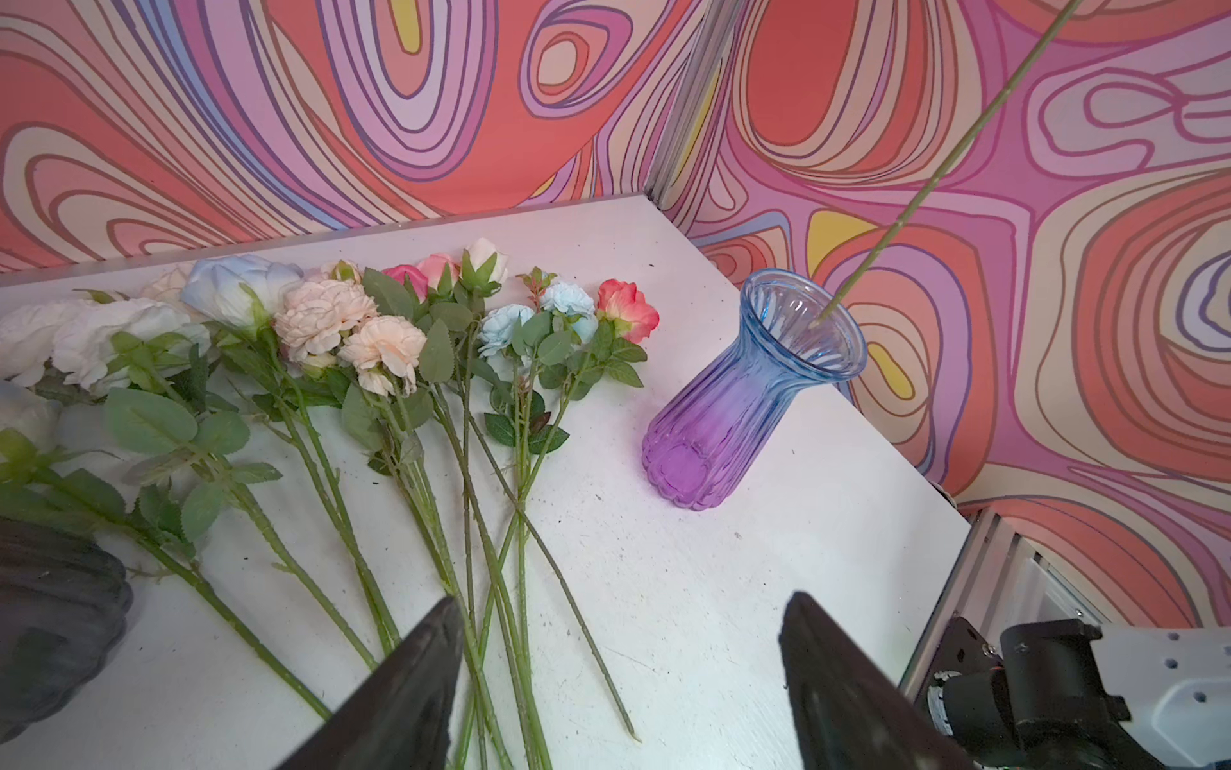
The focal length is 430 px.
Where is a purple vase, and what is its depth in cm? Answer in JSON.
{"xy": [707, 434], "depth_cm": 37.6}
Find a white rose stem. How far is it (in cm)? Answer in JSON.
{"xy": [827, 311], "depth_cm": 33.8}
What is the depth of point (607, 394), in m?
0.501
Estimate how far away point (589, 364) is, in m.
0.492
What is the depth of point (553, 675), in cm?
32.4
